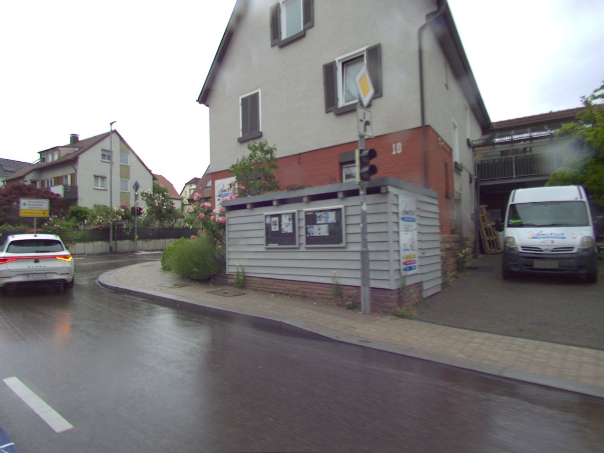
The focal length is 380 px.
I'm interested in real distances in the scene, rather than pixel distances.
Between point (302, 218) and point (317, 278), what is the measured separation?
1.28 metres

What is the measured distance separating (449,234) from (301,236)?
468 centimetres

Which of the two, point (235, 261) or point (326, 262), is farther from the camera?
point (235, 261)

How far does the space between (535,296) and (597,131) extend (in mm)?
8011

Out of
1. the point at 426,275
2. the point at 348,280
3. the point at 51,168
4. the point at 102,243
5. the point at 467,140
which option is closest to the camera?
the point at 348,280

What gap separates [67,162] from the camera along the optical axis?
33596mm

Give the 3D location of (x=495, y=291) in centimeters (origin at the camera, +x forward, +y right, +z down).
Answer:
(896, 440, 145)

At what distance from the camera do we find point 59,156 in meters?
34.8

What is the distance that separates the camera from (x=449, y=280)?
9543mm

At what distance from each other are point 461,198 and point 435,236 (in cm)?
351

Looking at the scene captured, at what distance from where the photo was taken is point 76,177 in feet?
108

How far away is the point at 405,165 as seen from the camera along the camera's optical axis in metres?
9.94

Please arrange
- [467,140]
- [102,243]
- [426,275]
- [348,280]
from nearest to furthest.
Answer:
[348,280] < [426,275] < [467,140] < [102,243]

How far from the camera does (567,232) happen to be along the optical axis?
31.1ft

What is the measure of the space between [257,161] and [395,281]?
5.71 meters

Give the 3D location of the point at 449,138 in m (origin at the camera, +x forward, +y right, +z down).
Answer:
(11.87, 4.49, -2.62)

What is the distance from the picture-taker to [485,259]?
48.3 ft

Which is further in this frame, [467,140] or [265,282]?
[467,140]

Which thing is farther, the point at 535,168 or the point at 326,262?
the point at 535,168

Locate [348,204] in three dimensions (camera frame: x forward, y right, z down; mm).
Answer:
(7345, 884, -406)

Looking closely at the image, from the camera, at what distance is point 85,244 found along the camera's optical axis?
22127mm

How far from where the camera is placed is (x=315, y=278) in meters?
7.82

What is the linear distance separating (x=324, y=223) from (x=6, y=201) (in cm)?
3044
